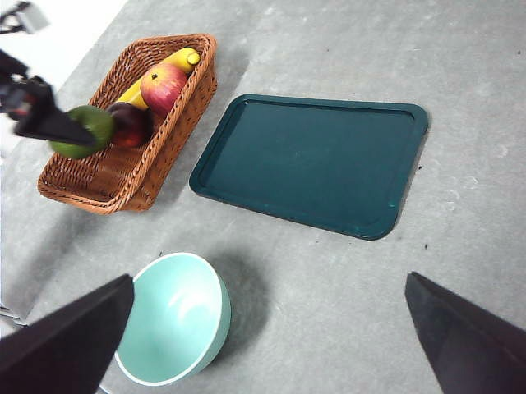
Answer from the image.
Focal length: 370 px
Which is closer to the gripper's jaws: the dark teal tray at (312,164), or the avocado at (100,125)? the dark teal tray
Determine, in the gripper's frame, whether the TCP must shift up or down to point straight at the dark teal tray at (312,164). down
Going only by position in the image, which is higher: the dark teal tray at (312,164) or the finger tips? the dark teal tray at (312,164)
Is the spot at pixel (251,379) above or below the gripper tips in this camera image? below
